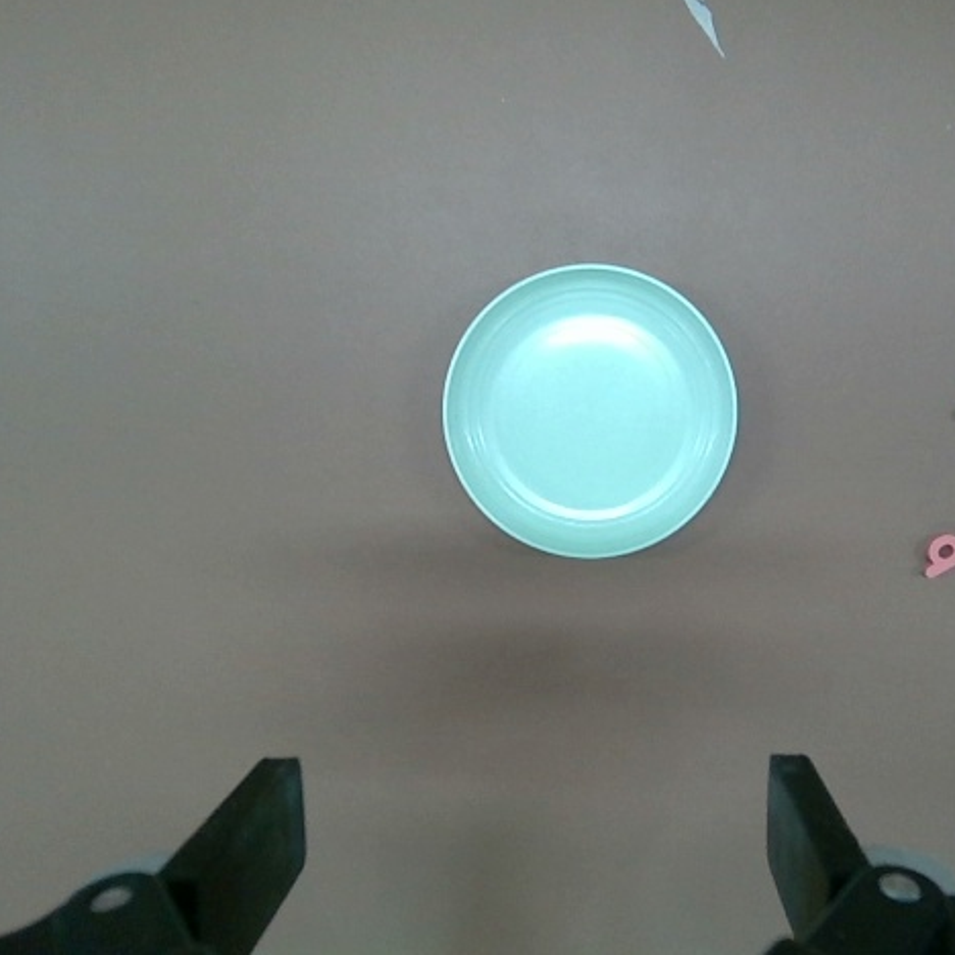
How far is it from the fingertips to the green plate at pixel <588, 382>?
40.5 cm.
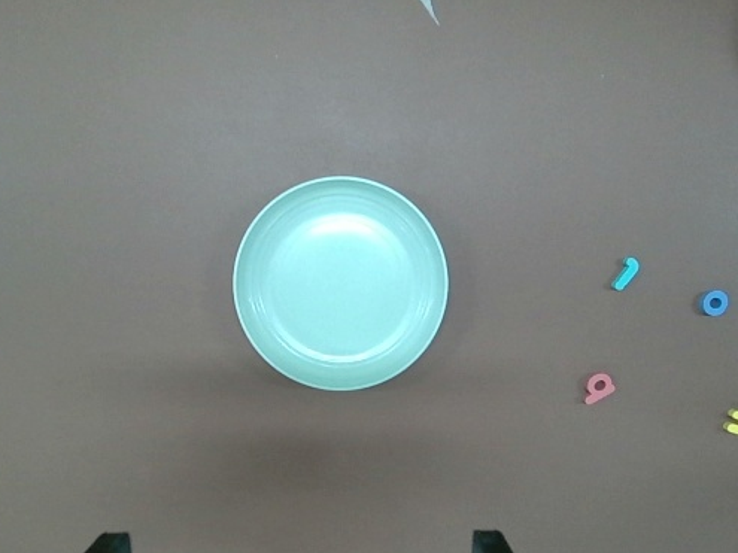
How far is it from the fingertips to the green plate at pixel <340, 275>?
40.2 cm.
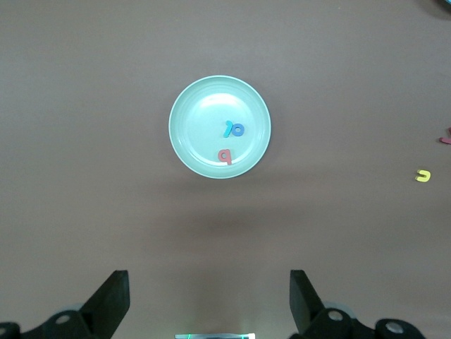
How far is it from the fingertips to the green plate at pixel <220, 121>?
41.4 cm.
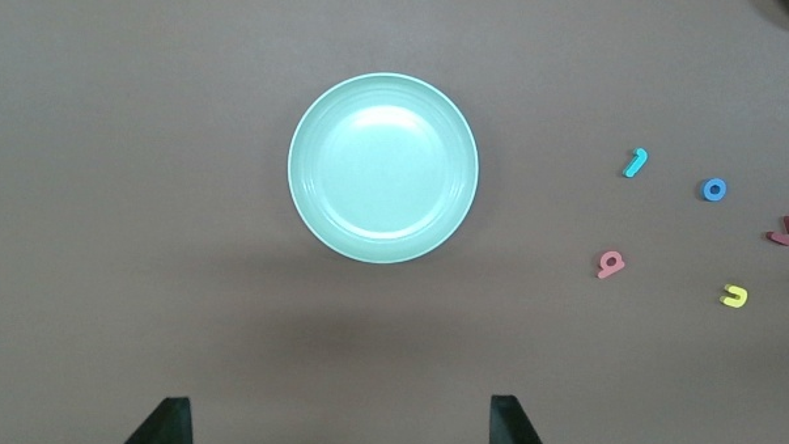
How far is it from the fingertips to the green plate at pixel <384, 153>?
40.1 cm.
